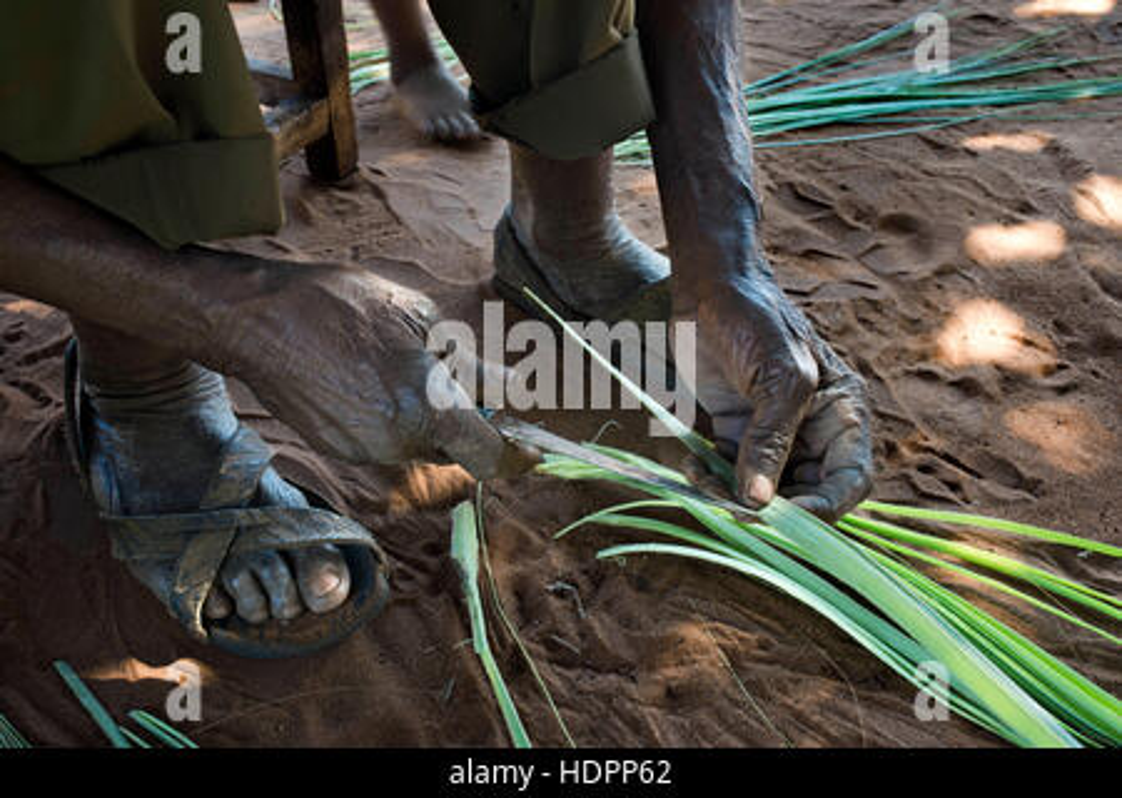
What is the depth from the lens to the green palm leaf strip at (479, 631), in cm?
64.6
